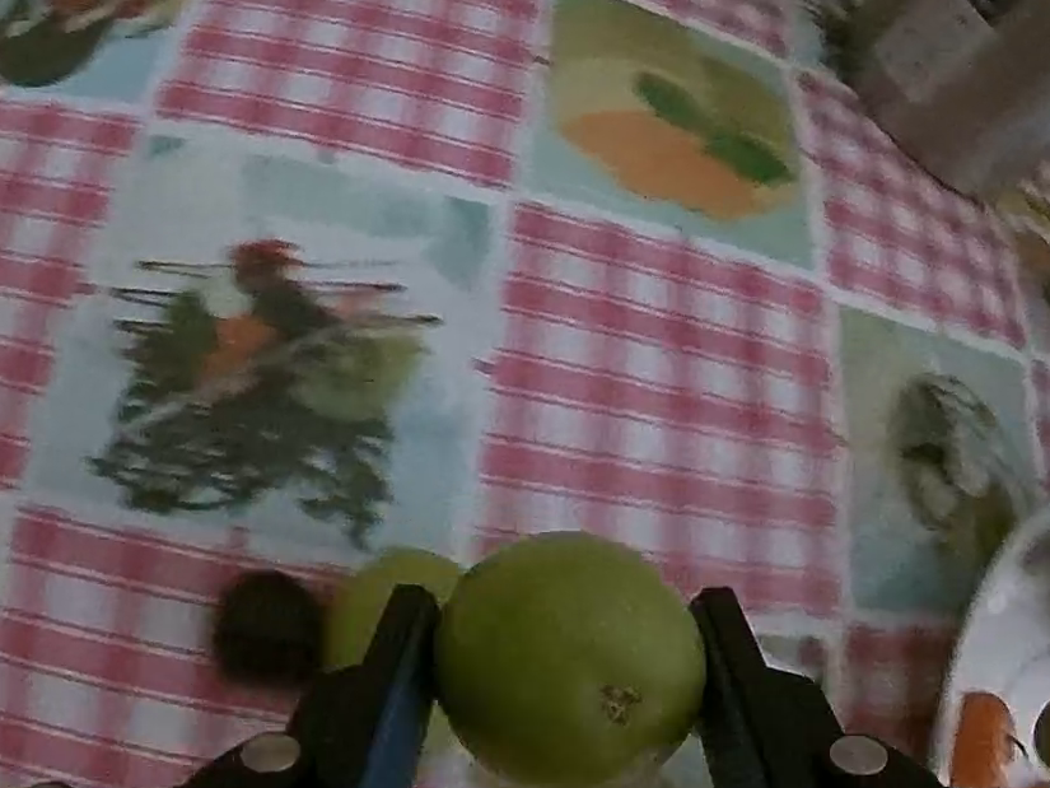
<question>Jaw opening for the green fruit seen at column 564, row 649? [millimeters] Leave out the unit.</question>
<answer>36</answer>
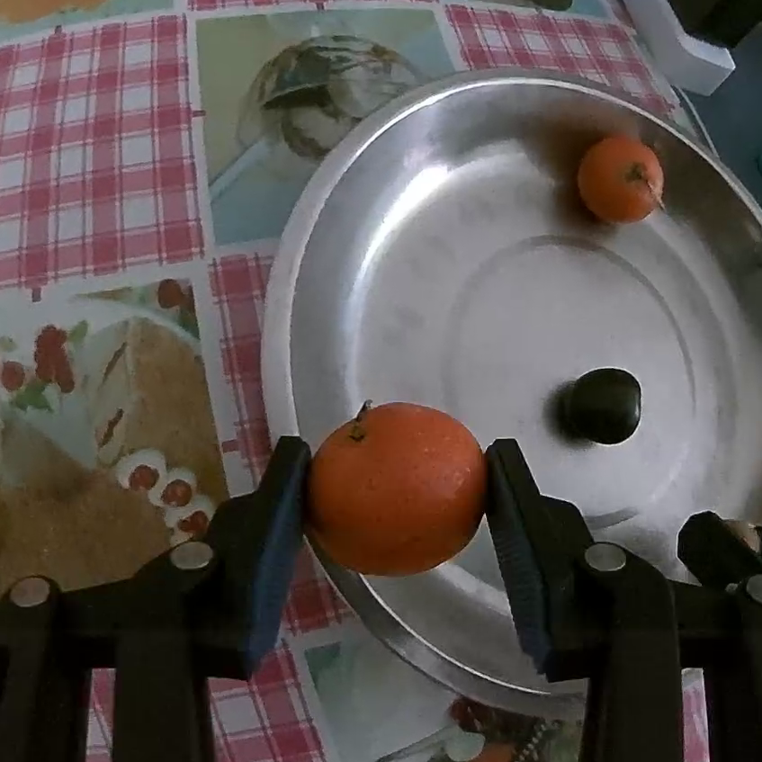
<question>Jaw opening for the orange seen at column 398, row 479? [millimeters] Leave out the unit.</question>
<answer>36</answer>
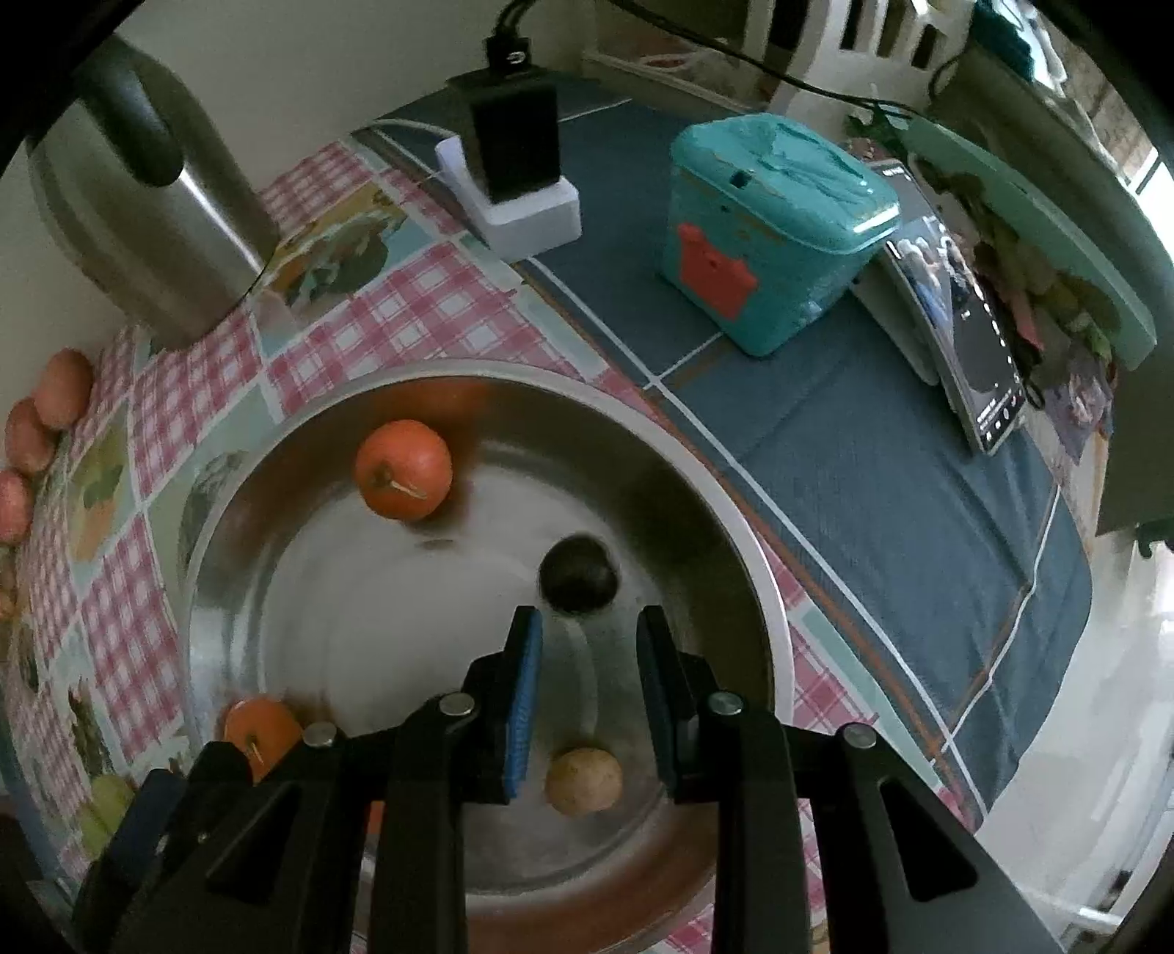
<question>Jaw opening for the small dark round fruit seen at column 577, row 574? [millimeters] Leave out the unit.</question>
<answer>26</answer>
